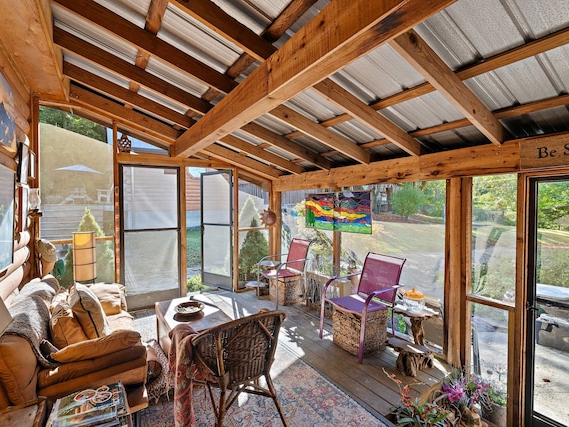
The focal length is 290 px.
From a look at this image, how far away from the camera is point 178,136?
14.4 feet

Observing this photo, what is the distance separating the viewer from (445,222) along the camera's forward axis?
3145 mm

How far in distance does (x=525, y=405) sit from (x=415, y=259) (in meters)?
1.53

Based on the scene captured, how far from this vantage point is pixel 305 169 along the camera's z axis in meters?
4.97

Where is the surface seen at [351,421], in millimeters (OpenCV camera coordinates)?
(511, 1592, 2230)

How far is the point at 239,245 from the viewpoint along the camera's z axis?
5475mm

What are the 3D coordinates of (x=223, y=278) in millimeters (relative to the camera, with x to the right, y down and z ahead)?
(-1165, 1235, 5475)

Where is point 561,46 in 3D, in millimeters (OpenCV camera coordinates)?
(1399, -845, 1501)

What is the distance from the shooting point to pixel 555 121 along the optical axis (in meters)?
2.10

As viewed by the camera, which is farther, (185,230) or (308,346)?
(185,230)

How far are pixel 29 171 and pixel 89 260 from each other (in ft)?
3.70

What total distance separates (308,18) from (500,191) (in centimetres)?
226

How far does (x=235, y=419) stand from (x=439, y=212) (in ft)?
9.26

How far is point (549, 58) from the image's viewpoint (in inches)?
63.4

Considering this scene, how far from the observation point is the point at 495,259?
9.02 feet

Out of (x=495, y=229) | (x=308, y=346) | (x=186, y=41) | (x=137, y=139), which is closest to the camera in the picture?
(x=186, y=41)

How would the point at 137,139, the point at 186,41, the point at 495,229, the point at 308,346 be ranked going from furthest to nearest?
the point at 137,139, the point at 308,346, the point at 495,229, the point at 186,41

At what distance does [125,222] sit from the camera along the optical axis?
4424 mm

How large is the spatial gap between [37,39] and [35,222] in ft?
7.11

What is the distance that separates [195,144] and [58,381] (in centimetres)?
271

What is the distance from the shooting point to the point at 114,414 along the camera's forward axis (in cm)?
139

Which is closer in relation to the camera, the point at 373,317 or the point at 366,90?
the point at 366,90

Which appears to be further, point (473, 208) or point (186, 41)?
point (473, 208)
